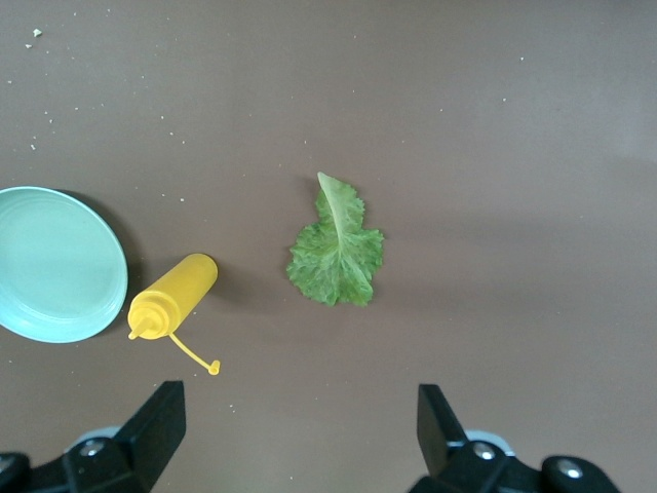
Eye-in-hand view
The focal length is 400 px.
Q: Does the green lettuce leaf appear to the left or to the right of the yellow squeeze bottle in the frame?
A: right
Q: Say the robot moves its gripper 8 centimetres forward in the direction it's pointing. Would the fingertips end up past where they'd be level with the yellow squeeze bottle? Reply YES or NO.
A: NO
